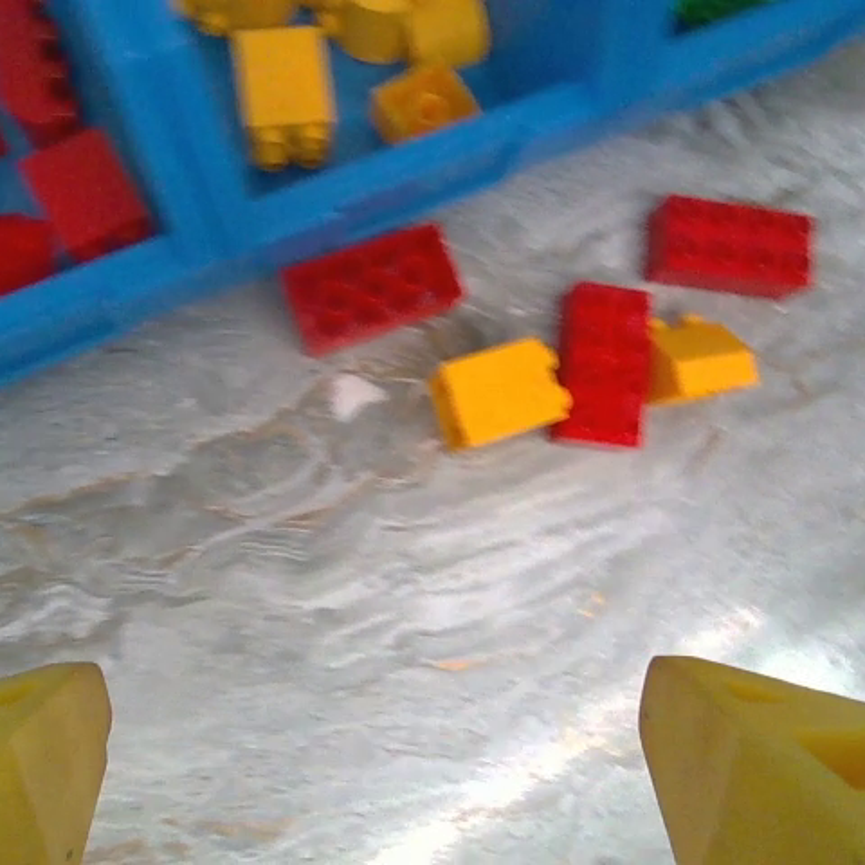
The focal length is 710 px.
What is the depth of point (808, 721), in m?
0.070
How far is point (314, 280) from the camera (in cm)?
26.8
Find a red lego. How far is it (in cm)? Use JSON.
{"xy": [746, 251], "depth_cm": 28.5}
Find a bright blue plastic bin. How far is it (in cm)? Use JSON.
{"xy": [579, 71], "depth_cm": 24.9}
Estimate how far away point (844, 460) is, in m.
0.299
